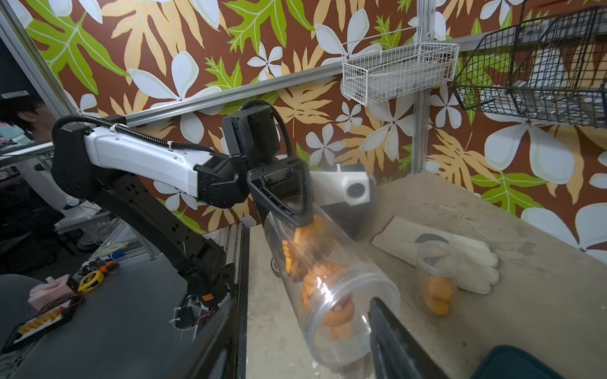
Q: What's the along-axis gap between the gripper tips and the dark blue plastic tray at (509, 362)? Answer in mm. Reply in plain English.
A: 114 millimeters in the pointing direction.
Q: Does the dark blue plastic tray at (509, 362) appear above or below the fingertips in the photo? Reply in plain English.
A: The dark blue plastic tray at (509, 362) appears below the fingertips in the photo.
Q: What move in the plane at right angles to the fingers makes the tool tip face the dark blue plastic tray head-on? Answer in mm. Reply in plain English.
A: That's 305 millimeters right and 267 millimeters down.
